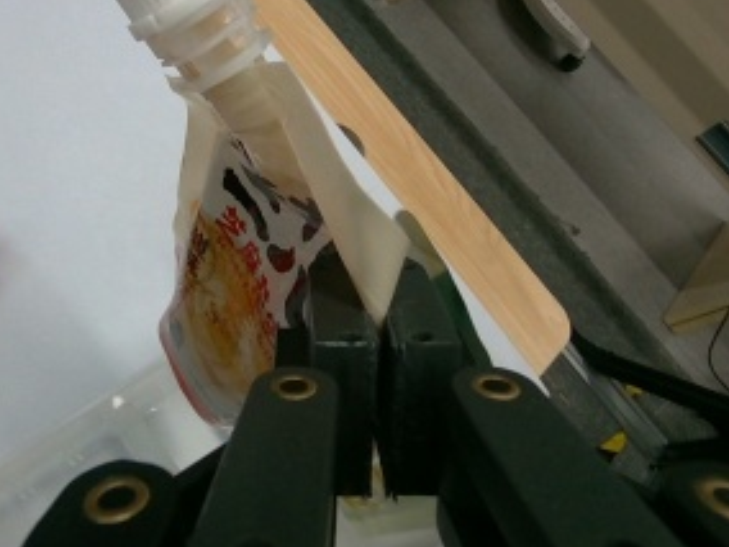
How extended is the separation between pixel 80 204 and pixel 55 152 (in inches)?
1.53

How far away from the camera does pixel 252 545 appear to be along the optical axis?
4.7 cm

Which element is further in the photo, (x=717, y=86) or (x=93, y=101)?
(x=717, y=86)

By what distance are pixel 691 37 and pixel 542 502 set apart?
4.527 feet

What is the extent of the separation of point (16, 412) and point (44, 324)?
0.157ft

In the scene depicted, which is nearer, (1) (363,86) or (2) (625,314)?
(1) (363,86)

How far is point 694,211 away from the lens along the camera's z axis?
1771mm

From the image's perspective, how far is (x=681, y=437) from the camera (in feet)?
4.351

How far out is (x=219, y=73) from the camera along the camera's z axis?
0.086 meters

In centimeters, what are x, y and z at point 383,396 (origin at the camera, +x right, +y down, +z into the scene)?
(0.3, 1.9, 8.5)

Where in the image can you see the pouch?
(250, 263)

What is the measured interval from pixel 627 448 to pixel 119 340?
127.7cm

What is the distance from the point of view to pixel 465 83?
5.070 ft

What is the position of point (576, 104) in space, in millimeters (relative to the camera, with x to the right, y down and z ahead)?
(632, -512, 1728)

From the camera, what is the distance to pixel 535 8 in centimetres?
170.5

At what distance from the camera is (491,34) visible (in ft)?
5.548

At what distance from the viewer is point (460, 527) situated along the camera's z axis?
0.238 ft

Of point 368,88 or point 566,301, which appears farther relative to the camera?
point 566,301
